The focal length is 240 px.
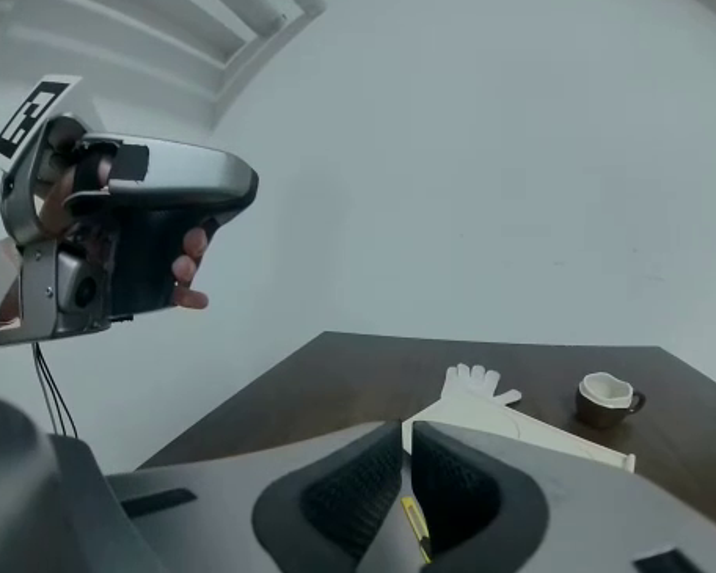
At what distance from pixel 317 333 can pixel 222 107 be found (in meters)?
1.108

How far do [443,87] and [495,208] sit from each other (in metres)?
0.426

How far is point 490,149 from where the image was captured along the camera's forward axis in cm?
58.2

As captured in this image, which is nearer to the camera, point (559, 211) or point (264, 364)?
point (559, 211)

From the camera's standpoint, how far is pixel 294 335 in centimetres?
95.7

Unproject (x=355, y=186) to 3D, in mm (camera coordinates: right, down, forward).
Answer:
(-14, -328, 754)

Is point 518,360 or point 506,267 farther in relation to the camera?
point 506,267

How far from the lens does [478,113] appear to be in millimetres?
574

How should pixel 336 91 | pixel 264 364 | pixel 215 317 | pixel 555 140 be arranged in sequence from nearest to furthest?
pixel 555 140 → pixel 336 91 → pixel 215 317 → pixel 264 364

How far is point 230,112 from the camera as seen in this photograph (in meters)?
0.901

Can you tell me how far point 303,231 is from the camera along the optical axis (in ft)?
2.799

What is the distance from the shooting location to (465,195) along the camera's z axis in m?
0.635

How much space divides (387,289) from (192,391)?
825 millimetres

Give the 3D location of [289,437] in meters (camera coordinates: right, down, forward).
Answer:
(-0.127, 0.257, 0.370)

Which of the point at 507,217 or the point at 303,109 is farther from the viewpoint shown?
the point at 303,109

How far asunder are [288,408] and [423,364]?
13.69 inches

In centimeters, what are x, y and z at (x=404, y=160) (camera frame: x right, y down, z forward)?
(13.2, -39.2, 68.3)

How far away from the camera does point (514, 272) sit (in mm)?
616

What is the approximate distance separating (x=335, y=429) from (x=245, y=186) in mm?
399

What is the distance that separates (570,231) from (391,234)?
561 millimetres

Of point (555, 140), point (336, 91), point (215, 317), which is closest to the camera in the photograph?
point (555, 140)

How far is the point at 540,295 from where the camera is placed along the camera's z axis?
592 mm

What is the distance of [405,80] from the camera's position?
0.632m
